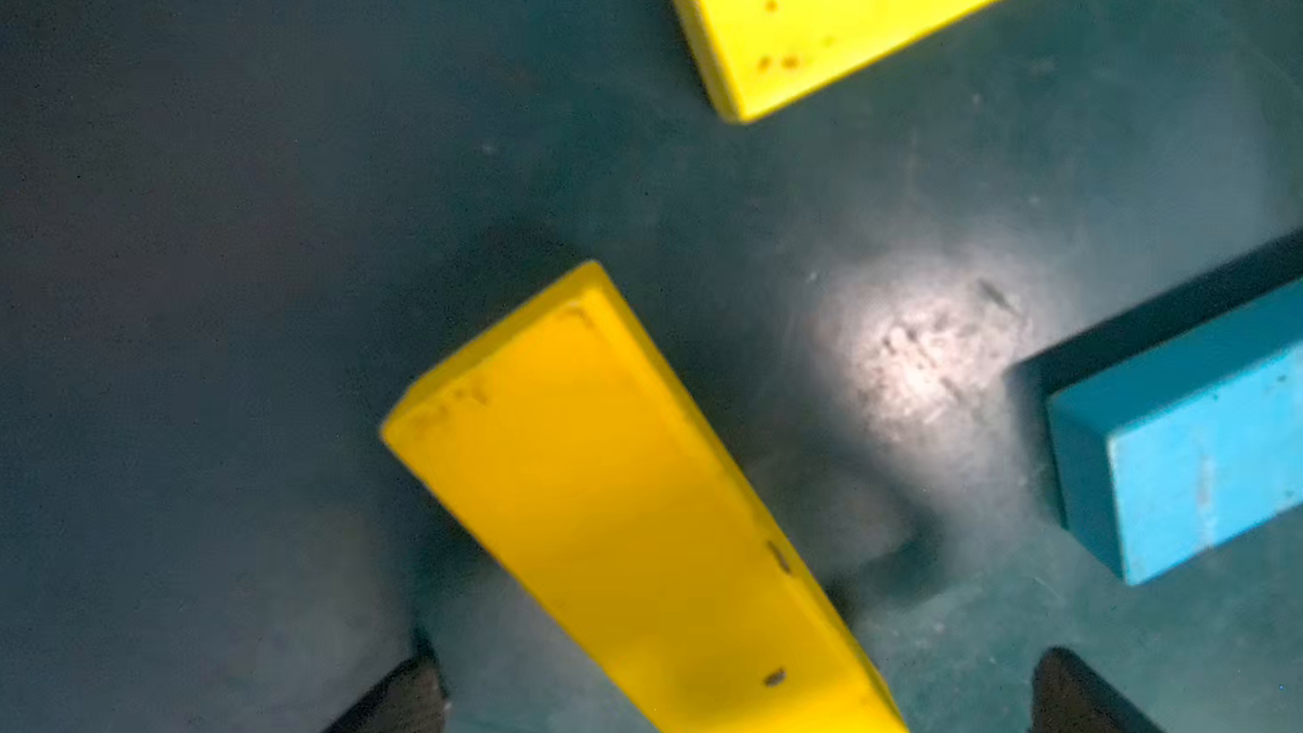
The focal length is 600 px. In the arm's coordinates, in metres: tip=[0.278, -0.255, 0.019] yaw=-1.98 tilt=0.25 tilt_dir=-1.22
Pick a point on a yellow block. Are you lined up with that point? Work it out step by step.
Yellow block: at (556, 438)
Going straight down, the gripper lands at: (735, 653)
Offset right in the image ≈ -0.024 m
Offset up in the image ≈ 0.042 m
Image right, in the arm's axes = (cos(yaw), sin(yaw)) = (cos(-1.98), sin(-1.98)) = (-0.398, -0.917)
Image up, in the arm's axes = (-sin(yaw), cos(yaw)) = (0.917, -0.398)
Move = offset right × image right + offset up × image up = -0.024 × (-0.398, -0.917) + 0.042 × (0.917, -0.398) = (0.048, 0.005) m
Goal = tip + move = (0.278, -0.255) + (0.048, 0.005) = (0.326, -0.250) m
Length of the move = √(0.048² + 0.005²) = 0.048 m
Lined up (within 0.02 m)? 0.048 ≥ 0.02, so no
